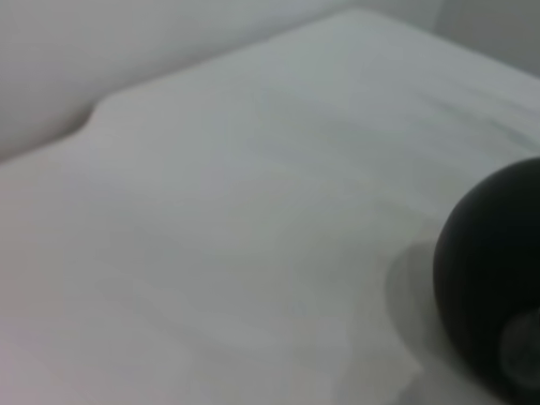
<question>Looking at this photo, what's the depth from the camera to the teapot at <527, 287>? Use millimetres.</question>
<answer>Looks like 248 millimetres.</answer>
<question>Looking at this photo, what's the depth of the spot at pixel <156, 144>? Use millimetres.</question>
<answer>Looks like 412 millimetres.</answer>
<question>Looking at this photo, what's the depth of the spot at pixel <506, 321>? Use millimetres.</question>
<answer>Looks like 248 millimetres.</answer>
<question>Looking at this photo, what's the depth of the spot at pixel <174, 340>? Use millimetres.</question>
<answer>Looks like 283 millimetres.</answer>
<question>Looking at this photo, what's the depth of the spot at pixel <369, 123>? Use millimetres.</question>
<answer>Looks like 493 millimetres.</answer>
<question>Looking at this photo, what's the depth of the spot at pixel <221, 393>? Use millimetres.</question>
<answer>Looks like 264 millimetres.</answer>
